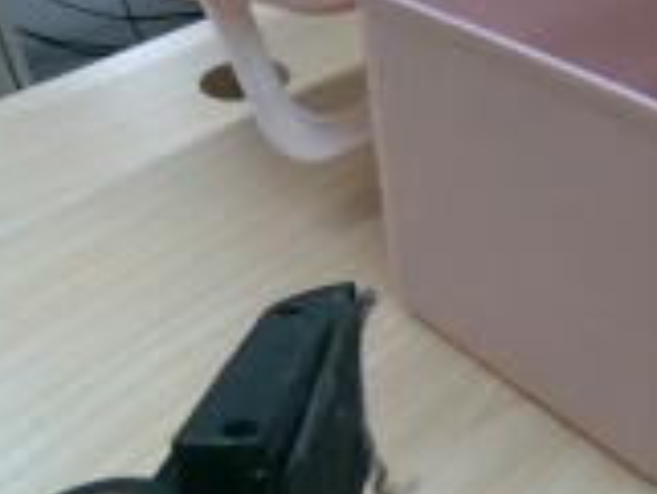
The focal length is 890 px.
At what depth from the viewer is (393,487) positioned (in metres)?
0.270

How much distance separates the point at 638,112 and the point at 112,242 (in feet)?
0.844

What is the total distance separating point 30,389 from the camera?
0.327 m

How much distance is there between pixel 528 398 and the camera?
11.42 inches

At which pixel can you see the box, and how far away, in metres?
[614, 206], 0.209 metres

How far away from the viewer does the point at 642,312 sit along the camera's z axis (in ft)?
0.719

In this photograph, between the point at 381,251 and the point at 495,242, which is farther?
the point at 381,251

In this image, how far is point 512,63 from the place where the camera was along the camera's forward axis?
8.51 inches

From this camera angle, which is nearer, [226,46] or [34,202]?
[226,46]

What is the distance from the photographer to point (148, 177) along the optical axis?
0.430 meters

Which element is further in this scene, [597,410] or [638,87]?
[638,87]

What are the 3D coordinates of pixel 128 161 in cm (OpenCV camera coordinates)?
(-9.1, -4.0, 44.5)

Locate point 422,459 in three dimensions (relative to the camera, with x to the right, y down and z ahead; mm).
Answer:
(30, 67, 277)

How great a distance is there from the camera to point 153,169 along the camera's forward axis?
1.430 ft

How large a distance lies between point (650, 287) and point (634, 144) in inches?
1.58

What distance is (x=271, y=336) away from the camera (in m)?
0.093

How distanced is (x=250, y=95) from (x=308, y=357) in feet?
0.911

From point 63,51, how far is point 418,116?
6.149 ft
